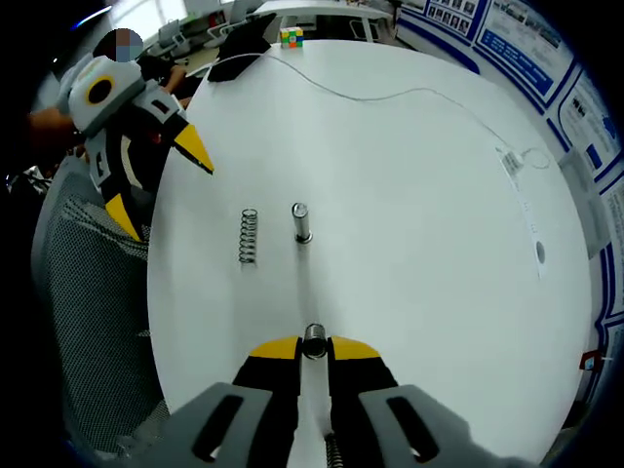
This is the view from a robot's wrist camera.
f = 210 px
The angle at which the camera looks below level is 70 degrees.
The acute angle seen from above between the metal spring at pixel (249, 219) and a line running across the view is 87 degrees.
